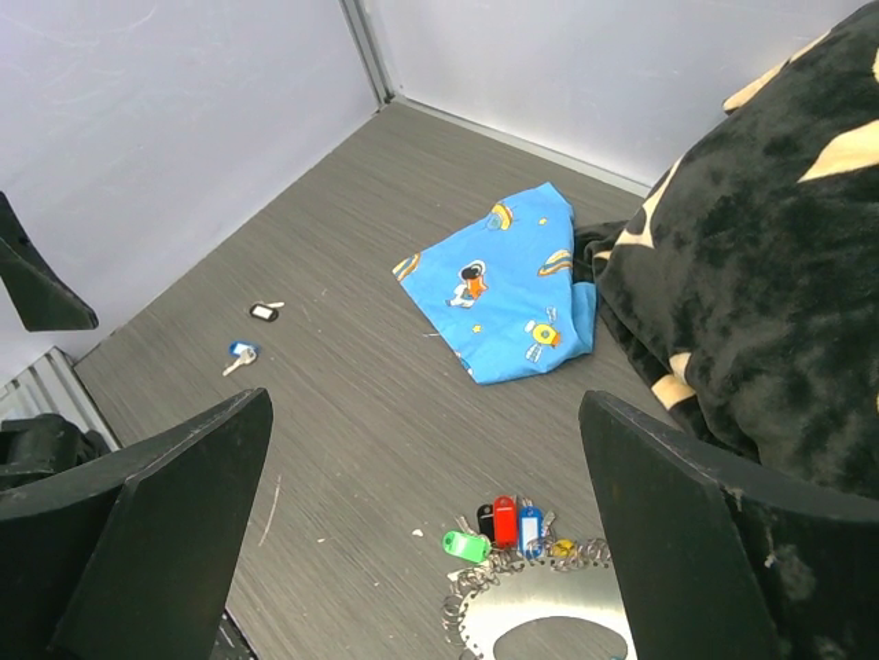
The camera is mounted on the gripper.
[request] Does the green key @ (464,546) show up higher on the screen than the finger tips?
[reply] no
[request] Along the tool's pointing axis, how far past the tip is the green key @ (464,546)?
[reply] 99 mm
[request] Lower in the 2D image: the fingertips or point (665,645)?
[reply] point (665,645)
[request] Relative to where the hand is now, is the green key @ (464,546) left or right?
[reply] right
